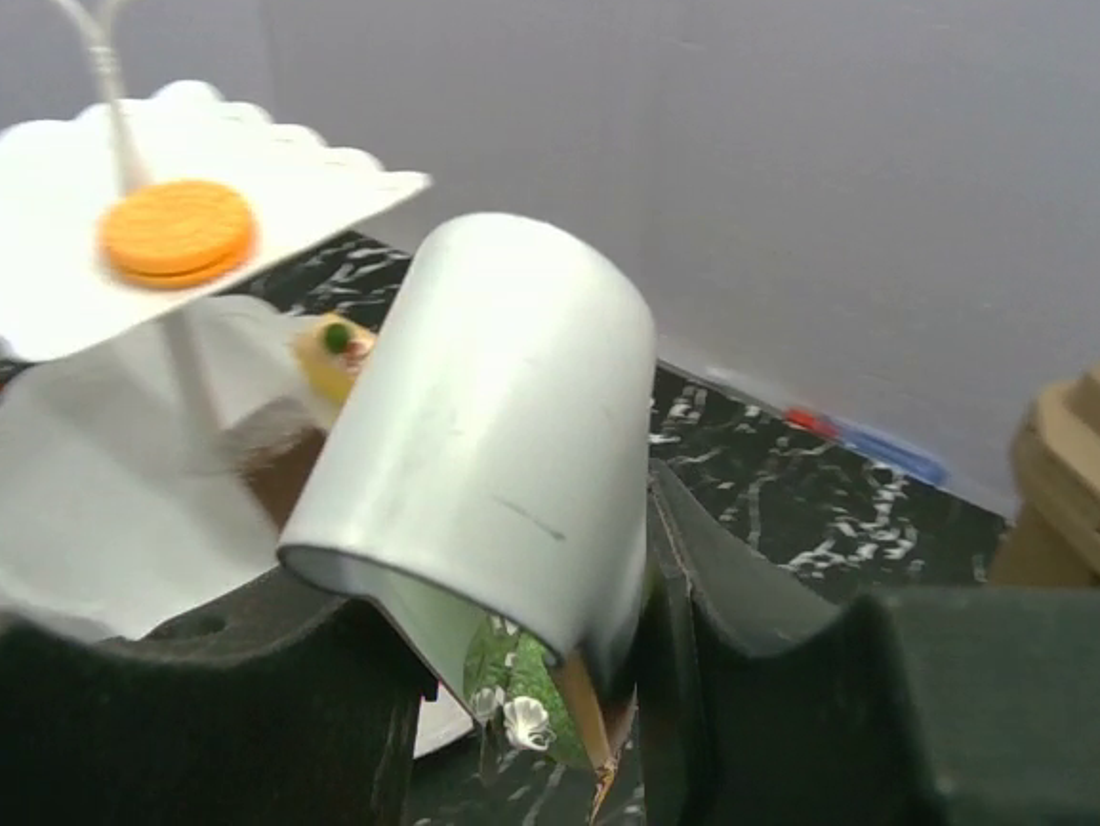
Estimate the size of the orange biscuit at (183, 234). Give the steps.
Real size ≈ 4.6 cm
Endpoints: (100, 234), (254, 234)
Size in pixels = 254 − 100 = 154 px
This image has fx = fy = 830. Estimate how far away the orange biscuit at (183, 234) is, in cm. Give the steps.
Depth = focal length × real size / size in pixels = 830 × 4.6 / 154 = 24.8 cm
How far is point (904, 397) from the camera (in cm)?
59.4
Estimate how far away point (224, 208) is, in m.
0.273
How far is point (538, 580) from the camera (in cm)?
8.6
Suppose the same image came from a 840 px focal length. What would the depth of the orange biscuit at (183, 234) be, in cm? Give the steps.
Depth = focal length × real size / size in pixels = 840 × 4.6 / 154 = 25.1 cm
